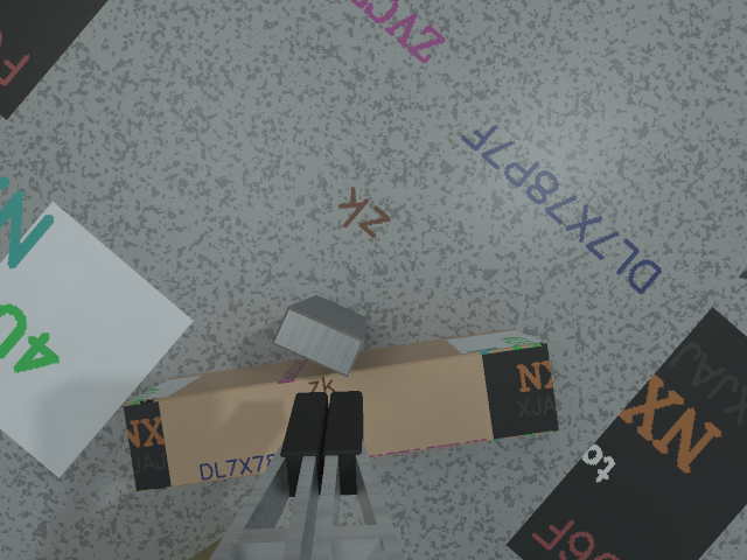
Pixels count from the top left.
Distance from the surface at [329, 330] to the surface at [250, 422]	6.0 cm
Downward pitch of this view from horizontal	89°
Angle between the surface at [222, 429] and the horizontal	0°
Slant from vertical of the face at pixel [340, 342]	90°
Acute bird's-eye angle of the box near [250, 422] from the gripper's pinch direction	7°
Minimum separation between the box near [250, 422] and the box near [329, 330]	0.4 cm
